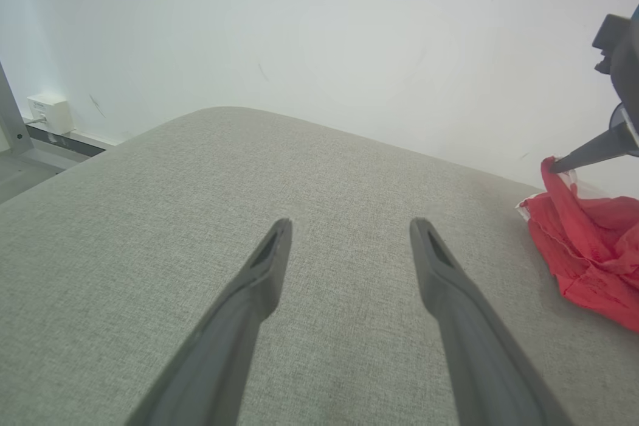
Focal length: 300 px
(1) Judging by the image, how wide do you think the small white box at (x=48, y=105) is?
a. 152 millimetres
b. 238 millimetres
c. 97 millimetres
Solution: c
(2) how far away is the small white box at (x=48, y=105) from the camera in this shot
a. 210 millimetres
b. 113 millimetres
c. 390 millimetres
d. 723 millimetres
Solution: d
